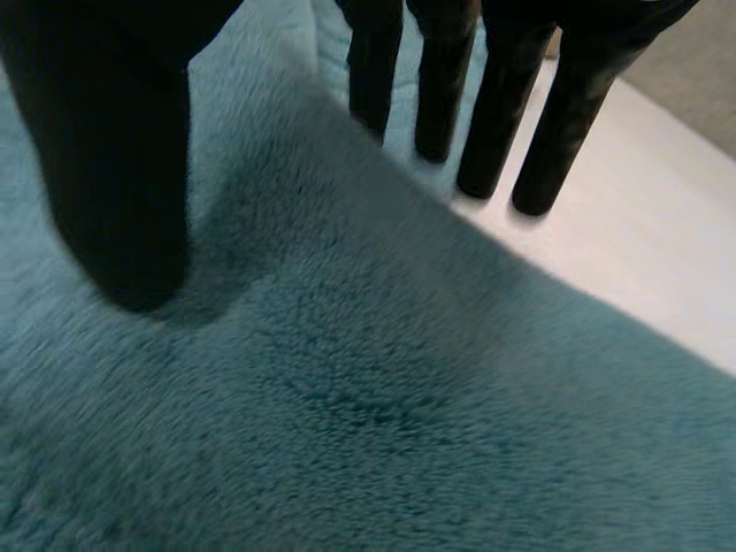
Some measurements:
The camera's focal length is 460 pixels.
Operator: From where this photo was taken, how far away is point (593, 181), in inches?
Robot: 13.1 in, roughly.
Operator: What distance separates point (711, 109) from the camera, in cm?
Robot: Roughly 52.2 cm from the viewpoint.
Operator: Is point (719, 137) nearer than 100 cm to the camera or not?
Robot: Yes.
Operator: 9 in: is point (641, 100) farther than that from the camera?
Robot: Yes.
